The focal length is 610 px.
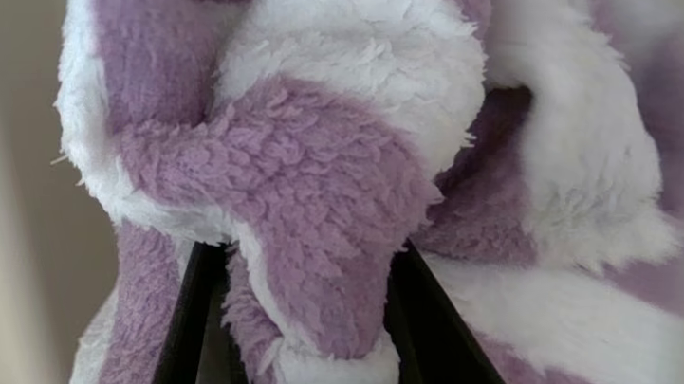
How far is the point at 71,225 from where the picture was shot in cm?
22.3

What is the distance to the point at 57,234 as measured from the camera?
21.5cm

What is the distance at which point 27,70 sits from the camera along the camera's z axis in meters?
0.228

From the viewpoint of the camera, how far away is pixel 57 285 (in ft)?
0.682
